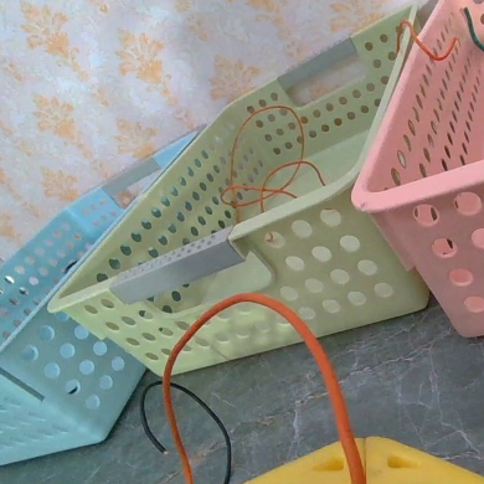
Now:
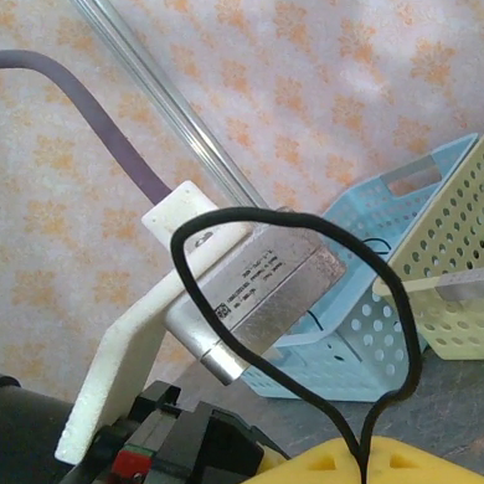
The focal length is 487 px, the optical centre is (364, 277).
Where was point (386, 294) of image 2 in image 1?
[65, 308]
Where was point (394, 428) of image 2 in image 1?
[101, 473]
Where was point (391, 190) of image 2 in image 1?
[118, 202]
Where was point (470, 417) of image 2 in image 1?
[184, 436]
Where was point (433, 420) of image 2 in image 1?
[145, 450]
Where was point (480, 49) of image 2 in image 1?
[190, 42]
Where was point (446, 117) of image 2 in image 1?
[169, 118]
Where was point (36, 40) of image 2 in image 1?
out of view
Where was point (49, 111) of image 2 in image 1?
out of view
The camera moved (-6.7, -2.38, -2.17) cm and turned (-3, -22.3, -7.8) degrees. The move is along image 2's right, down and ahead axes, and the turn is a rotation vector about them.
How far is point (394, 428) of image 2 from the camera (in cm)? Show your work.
Match in image 1: (101, 473)
Lens distortion: small
Corrected for the turn = (101, 473) rotated by (3, 22.3, 7.8) degrees = (296, 402)
Disparity in x = 296 − 394 = -98 px
Pixels from centre = 296 − 364 = -68 px
Depth = (focal length × move right − pixels from centre × move ahead) ÷ disparity = (487 × (-6.7) − (-68) × (-2.17)) ÷ (-98) = (-3262.9 − 147.56) ÷ (-98) = -3410.46 ÷ (-98) = 34.8 cm
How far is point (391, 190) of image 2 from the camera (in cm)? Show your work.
Match in image 1: (118, 202)
Lens distortion: small
Corrected for the turn = (118, 202) rotated by (3, 22.3, 7.8) degrees = (336, 167)
Disparity in x = 336 − 391 = -55 px
Pixels from centre = 336 − 364 = -28 px
Depth = (focal length × move right − pixels from centre × move ahead) ÷ disparity = (487 × (-6.7) − (-28) × (-2.17)) ÷ (-55) = (-3262.9 − 60.76) ÷ (-55) = -3323.66 ÷ (-55) = 60.4 cm
